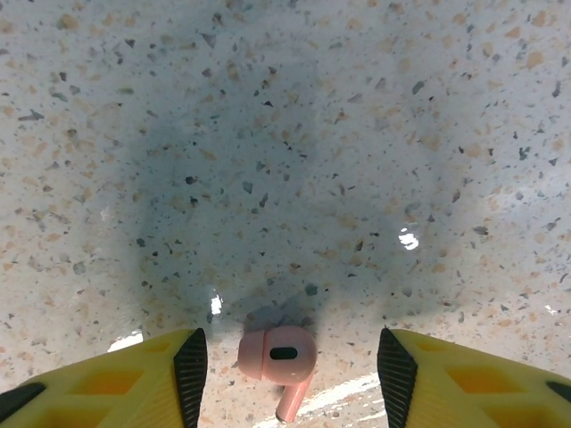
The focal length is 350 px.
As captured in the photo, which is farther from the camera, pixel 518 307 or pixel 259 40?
pixel 518 307

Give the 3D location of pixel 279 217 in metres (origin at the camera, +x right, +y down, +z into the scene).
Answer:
(-0.002, 0.000, 0.091)

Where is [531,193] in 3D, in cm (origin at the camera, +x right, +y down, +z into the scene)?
(6.7, -0.6, 9.4)

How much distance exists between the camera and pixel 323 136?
0.281 ft

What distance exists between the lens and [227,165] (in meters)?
0.09

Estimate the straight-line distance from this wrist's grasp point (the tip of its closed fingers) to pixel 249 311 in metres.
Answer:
0.01

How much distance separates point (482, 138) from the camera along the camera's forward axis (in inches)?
3.50

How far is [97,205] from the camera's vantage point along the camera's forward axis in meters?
0.09

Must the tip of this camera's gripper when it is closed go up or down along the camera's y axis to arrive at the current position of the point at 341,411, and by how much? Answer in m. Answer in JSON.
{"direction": "down", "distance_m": 0.027}

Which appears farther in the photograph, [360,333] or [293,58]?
[360,333]

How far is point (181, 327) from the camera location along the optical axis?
97 millimetres

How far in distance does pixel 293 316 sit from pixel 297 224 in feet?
0.09

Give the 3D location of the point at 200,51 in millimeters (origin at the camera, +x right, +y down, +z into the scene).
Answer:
(-19, -37, 78)

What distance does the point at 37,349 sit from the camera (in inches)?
3.77

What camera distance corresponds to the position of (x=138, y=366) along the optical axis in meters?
0.07

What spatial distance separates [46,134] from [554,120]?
0.411ft

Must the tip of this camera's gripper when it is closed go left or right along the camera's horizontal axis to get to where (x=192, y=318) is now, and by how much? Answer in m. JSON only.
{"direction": "left", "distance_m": 0.028}

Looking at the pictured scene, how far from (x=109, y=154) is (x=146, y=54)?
2.5 cm

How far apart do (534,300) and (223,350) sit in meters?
0.09

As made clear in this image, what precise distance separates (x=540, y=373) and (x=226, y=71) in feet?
0.29

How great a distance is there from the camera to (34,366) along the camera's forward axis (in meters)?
0.10

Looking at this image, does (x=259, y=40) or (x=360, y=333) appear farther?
(x=360, y=333)

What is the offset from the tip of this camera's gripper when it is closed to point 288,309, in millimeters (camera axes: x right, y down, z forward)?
(-1, -9, 6)

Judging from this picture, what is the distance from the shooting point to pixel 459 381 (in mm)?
70

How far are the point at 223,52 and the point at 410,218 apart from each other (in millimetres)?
63
